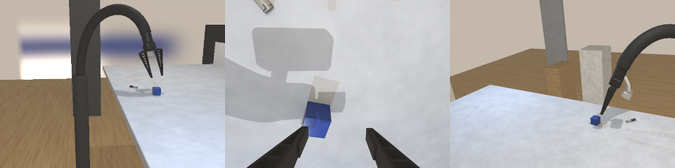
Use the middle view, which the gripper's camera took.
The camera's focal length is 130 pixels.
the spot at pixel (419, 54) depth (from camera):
162 mm
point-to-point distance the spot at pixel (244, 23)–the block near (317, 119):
124 mm
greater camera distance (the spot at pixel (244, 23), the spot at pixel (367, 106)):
The spot at pixel (367, 106)
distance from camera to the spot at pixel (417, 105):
206 mm
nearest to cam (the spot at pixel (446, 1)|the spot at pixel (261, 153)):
The spot at pixel (446, 1)
